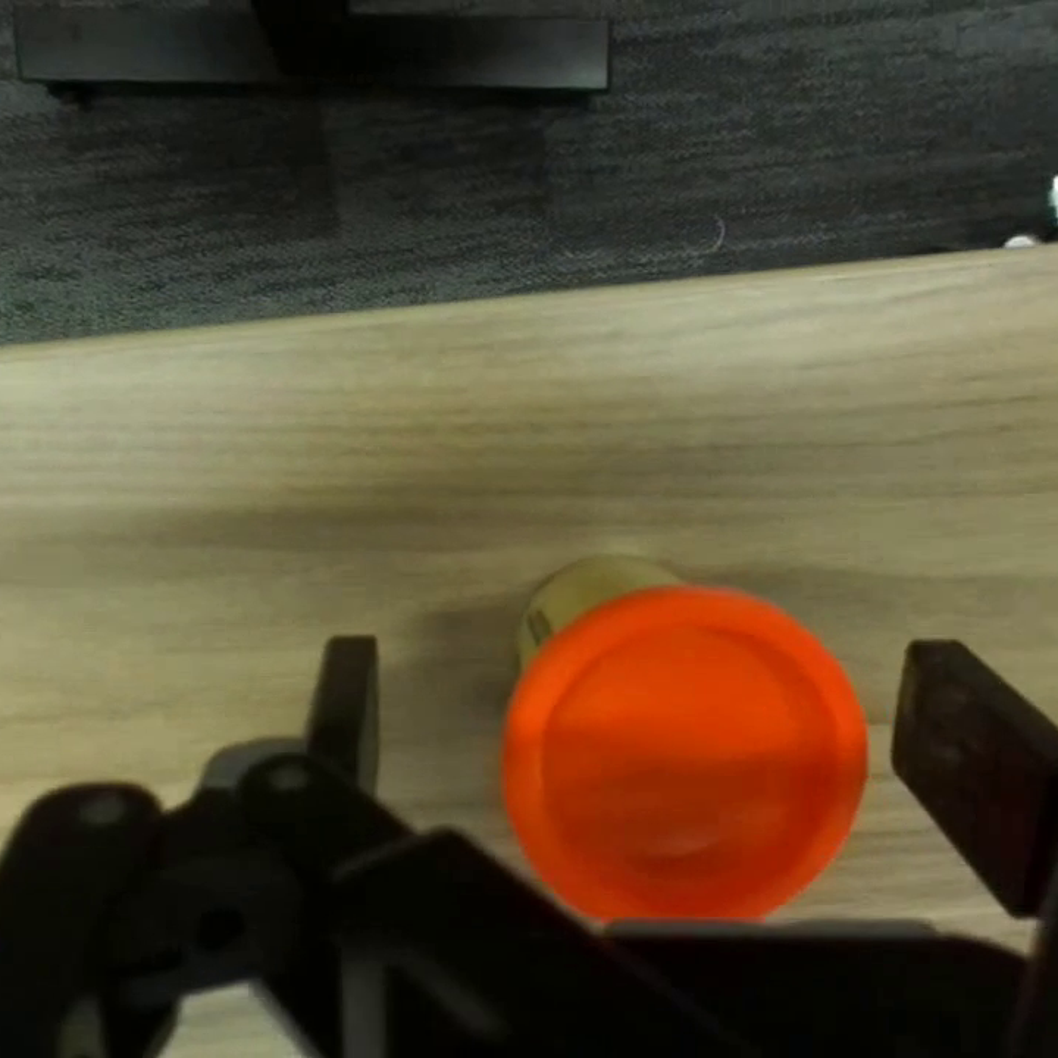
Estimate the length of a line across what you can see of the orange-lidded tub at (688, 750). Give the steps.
Physical span: about 5.1 cm
Edge pixels: (506, 719), (865, 778)
Span in the image = sqrt((865 - 506)^2 + (778 - 719)^2) = 364 px
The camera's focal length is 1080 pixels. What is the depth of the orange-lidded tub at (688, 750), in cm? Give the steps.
Distance from the camera = focal length * physical span / span in the image = 1080 * 5.1 / 364 = 15.1 cm
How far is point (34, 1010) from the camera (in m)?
0.084
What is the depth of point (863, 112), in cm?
123.6
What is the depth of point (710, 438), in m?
0.197
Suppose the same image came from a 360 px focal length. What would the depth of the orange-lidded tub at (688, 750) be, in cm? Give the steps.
Distance from the camera = focal length * physical span / span in the image = 360 * 5.1 / 364 = 5.0 cm
